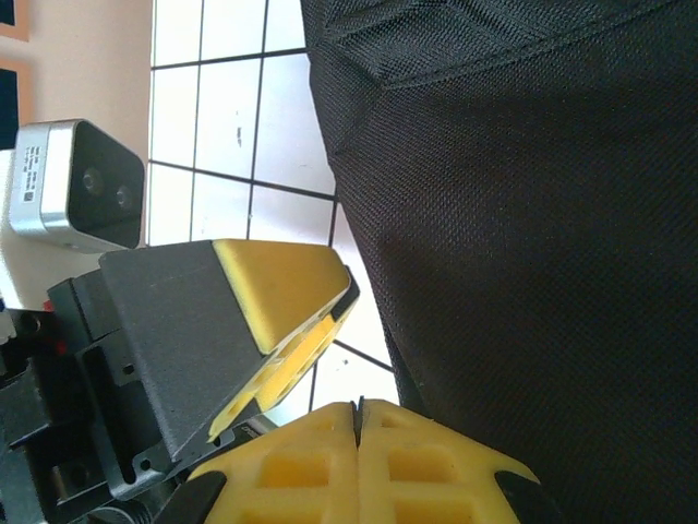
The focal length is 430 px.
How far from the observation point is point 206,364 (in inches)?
4.28

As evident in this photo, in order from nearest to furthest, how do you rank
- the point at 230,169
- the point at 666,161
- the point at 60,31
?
the point at 666,161
the point at 230,169
the point at 60,31

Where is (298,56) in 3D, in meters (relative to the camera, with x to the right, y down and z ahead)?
(-0.037, -0.154, 0.314)

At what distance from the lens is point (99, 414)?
11.7 cm

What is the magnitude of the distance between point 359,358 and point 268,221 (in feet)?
0.445

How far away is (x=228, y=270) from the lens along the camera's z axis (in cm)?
11.4

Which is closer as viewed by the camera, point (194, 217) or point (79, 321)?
point (79, 321)

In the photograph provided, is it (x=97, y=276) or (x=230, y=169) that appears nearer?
(x=97, y=276)

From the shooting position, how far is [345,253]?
29.7 cm

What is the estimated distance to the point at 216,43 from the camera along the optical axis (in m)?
0.383

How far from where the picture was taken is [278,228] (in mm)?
344

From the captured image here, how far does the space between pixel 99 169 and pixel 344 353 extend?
0.196m

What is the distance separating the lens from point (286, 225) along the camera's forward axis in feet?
1.106

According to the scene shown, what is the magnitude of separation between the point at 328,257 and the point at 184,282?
0.043m

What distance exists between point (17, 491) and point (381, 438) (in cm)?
9.5

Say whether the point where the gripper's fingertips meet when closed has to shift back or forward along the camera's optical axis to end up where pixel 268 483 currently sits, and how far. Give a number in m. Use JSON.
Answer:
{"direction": "back", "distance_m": 0.024}

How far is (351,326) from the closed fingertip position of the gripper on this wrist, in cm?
20.5

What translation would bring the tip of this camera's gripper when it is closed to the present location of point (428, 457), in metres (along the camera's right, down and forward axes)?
(0.011, -0.003, -0.023)

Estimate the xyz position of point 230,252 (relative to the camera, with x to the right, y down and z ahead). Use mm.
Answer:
(-31, -4, 115)

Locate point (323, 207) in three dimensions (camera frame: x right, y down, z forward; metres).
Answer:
(-0.018, -0.042, 0.307)

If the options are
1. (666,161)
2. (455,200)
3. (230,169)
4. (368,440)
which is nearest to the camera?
(368,440)

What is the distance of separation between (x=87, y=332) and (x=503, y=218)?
12.1 cm

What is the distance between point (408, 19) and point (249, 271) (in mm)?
88

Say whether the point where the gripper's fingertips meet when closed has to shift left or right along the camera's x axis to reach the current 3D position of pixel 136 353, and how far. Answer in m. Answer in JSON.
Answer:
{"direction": "left", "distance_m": 0.057}

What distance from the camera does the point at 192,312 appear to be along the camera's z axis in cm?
11.2

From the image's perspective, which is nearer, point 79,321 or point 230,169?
point 79,321

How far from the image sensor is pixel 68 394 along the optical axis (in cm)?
11.3
